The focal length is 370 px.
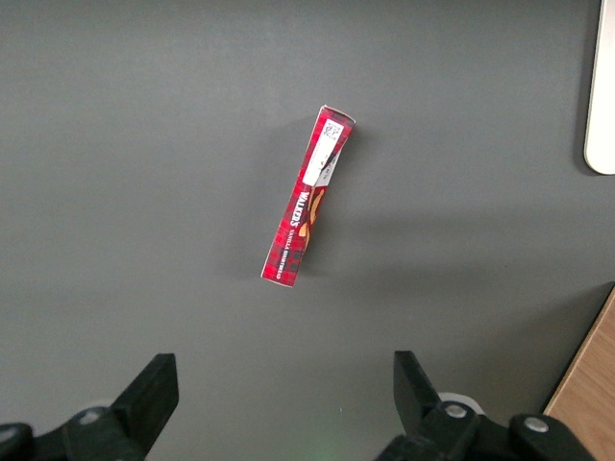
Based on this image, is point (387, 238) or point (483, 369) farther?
point (483, 369)

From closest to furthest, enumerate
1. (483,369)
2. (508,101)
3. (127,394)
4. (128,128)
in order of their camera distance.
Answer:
(127,394)
(508,101)
(128,128)
(483,369)

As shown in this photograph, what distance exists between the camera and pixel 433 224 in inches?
20.57

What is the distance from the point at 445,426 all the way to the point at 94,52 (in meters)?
0.58

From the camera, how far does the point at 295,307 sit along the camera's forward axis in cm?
56.6

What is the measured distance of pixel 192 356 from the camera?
23.56 inches

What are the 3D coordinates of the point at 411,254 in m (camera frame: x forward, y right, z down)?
(0.535, 0.146, 0.027)

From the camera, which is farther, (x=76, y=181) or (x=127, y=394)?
(x=76, y=181)

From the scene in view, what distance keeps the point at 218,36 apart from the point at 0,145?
0.35m

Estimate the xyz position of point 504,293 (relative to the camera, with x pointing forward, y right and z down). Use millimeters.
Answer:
(543, 285, 85)

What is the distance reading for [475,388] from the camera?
0.59 meters

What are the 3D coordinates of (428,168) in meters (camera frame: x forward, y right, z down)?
(0.504, 0.160, -0.091)

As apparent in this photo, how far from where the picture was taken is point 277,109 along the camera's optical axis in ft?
1.62

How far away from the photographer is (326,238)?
535 millimetres

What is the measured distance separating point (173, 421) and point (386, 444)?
0.36m

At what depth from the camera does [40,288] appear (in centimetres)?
58.0

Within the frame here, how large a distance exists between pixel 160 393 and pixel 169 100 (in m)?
0.46

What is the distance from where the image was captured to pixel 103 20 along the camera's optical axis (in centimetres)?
47.5

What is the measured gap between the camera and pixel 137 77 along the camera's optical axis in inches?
19.33

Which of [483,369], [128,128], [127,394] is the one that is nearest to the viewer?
[127,394]

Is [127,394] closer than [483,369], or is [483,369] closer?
[127,394]

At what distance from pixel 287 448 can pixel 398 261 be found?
380mm

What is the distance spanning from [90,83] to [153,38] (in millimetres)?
105
